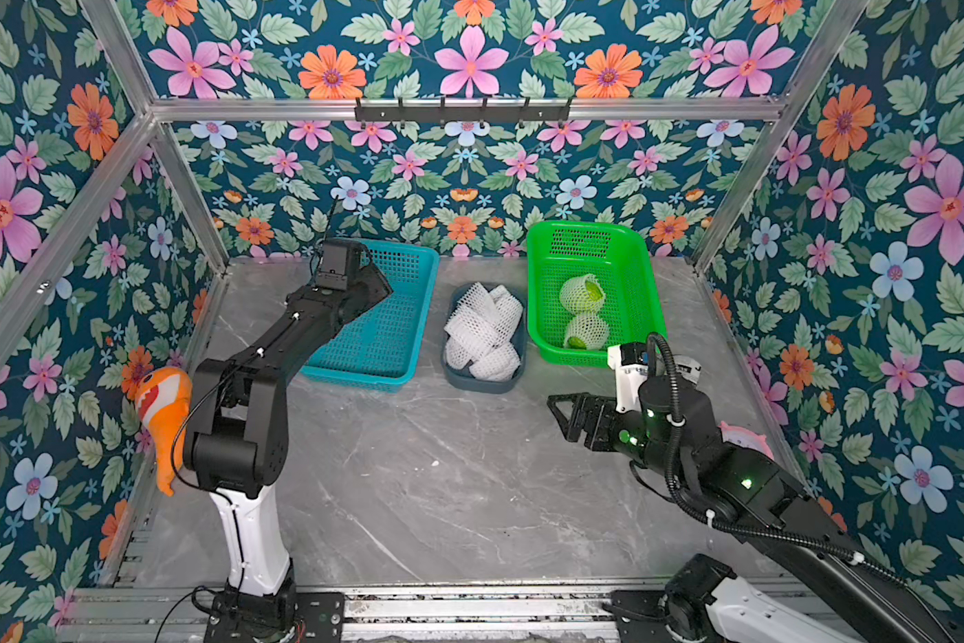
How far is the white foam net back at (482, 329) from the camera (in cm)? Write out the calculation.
Edges: (481, 375), (483, 283)
Actual size ≈ 19.9 cm
Size in pixels = √((483 − 481)² + (375 − 283)²) = 92 px
Focal length ≈ 500 px
Depth = focal length × actual size ÷ size in pixels = 500 × 19.9 ÷ 92 = 108.2 cm
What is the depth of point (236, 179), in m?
1.08
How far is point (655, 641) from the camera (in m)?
0.73
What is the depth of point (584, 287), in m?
1.06
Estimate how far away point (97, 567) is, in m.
0.83
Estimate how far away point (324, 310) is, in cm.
68.2
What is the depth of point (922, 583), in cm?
71.4
